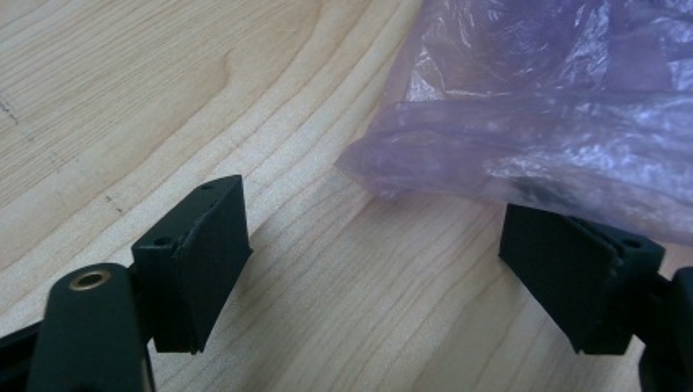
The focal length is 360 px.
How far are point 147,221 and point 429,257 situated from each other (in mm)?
85

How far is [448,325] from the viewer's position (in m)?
0.094

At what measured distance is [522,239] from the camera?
8.3 cm

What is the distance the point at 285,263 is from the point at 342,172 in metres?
0.034

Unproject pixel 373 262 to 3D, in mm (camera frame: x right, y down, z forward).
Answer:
(8, 19, 102)

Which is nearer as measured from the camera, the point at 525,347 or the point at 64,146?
the point at 525,347

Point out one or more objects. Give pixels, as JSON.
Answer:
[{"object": "bag", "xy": [556, 105]}]

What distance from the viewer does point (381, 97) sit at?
0.124 m

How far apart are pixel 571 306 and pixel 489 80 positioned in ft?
0.235

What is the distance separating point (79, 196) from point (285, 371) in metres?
0.085

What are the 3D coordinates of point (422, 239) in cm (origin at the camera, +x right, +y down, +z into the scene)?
(2.2, 1.3, 10.5)

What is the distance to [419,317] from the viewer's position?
0.095 metres

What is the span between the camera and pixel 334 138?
12.1 centimetres

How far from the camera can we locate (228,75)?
0.134 meters

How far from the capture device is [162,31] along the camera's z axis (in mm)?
145

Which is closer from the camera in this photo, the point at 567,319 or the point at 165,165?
the point at 567,319

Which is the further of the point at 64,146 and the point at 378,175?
the point at 64,146

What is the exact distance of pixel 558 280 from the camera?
0.073 m
